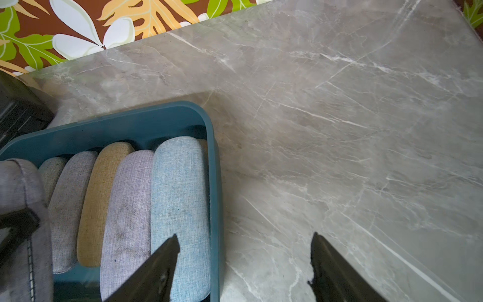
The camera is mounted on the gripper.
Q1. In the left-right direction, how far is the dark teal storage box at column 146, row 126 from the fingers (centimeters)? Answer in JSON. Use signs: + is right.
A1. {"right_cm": -13.9}

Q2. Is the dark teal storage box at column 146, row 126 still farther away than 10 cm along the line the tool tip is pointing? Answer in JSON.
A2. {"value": true}

